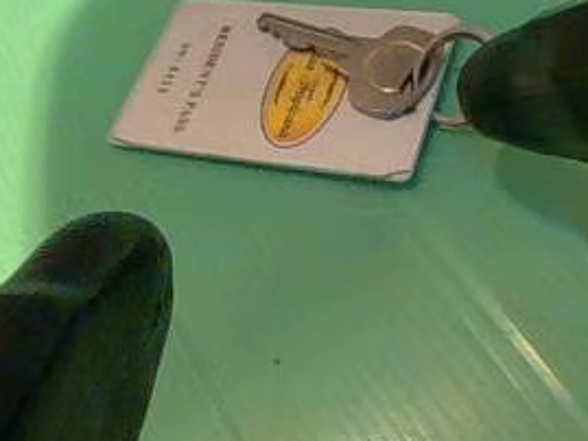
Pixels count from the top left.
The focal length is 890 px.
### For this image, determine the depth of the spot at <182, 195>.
Its depth is about 21.3 centimeters.

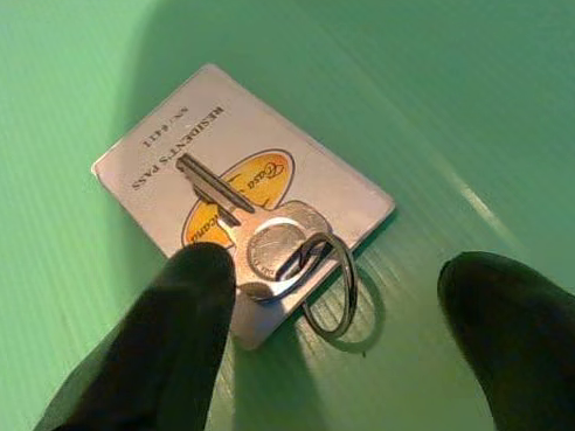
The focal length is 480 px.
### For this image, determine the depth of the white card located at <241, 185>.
Its depth is about 13.1 centimeters.

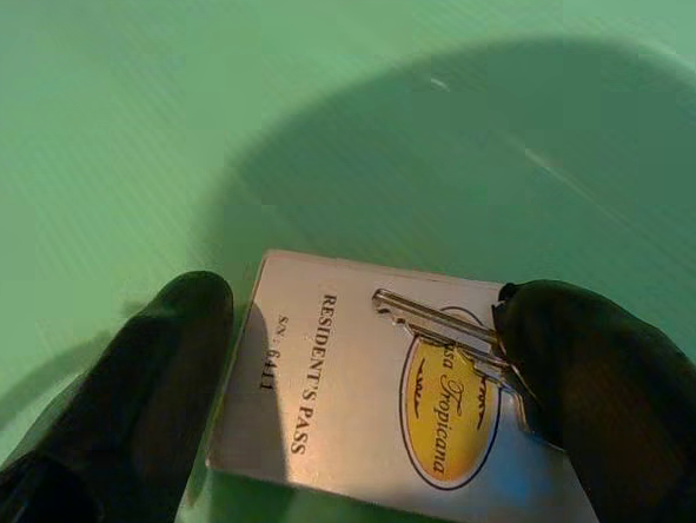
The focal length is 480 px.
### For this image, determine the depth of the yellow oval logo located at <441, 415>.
Its depth is about 9.3 centimeters.

